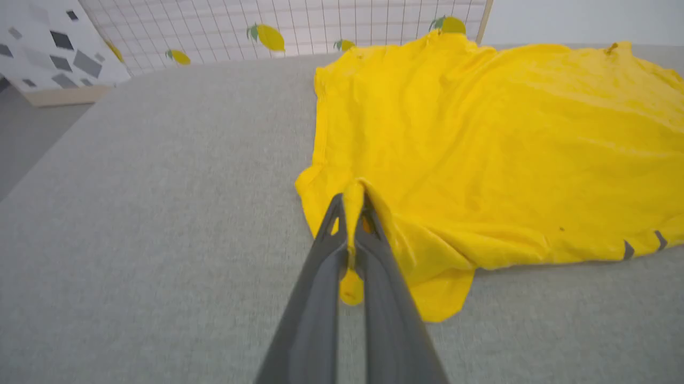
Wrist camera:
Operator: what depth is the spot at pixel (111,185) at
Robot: 0.247 meters
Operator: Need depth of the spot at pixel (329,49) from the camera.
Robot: 0.875 meters
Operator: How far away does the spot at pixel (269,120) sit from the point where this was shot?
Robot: 0.292 meters
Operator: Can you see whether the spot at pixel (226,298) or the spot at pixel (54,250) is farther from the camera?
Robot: the spot at pixel (54,250)
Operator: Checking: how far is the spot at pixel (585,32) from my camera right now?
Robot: 0.951 meters
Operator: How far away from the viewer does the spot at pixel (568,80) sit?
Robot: 0.298 meters
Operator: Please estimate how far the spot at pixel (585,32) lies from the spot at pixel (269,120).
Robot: 1.325 meters
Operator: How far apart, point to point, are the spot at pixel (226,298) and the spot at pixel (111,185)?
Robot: 0.178 meters
